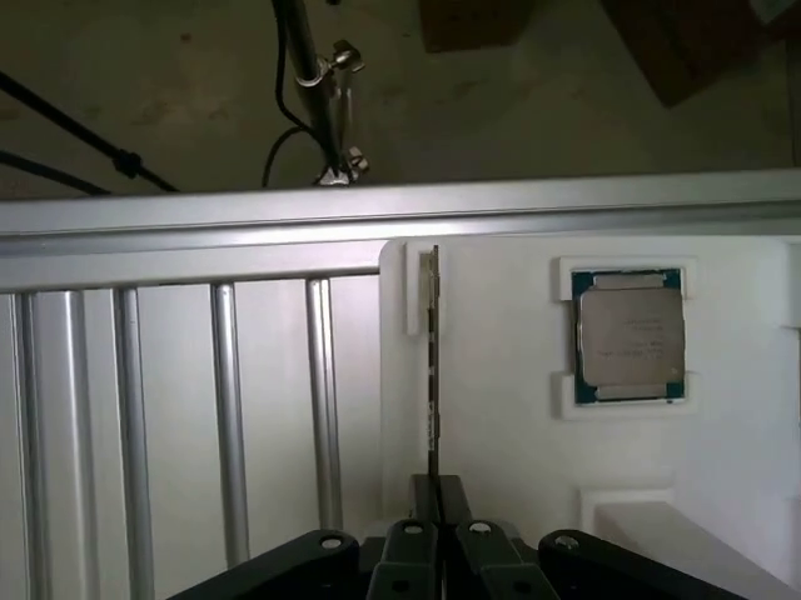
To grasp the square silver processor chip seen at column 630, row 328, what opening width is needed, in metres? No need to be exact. 0.04
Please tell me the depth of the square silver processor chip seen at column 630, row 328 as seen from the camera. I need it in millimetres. 193
